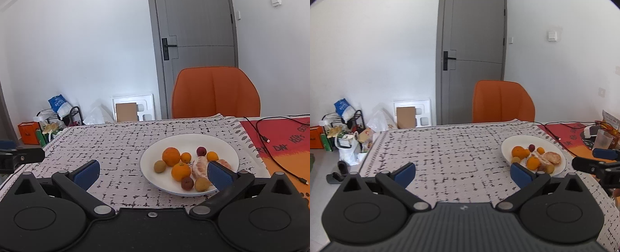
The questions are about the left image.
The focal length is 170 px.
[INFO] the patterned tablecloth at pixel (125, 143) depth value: 1.6 feet
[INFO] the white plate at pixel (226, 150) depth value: 1.2 feet
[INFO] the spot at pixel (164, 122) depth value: 2.0 feet
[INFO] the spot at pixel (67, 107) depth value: 6.1 feet
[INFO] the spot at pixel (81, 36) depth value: 5.2 feet
